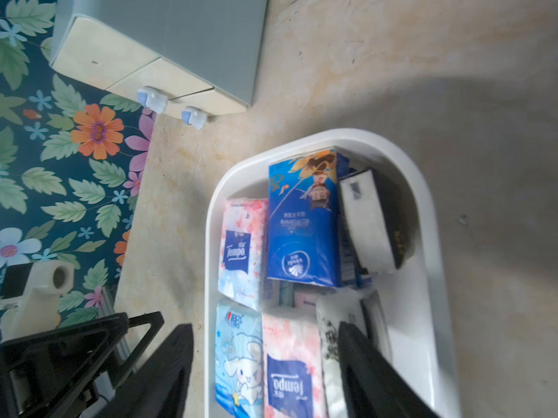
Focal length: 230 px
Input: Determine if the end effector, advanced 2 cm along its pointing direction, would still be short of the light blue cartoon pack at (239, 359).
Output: yes
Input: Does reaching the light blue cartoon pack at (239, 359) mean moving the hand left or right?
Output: My answer: left.
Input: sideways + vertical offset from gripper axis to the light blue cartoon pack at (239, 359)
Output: Shift 1.2 cm to the left and 7.3 cm down.
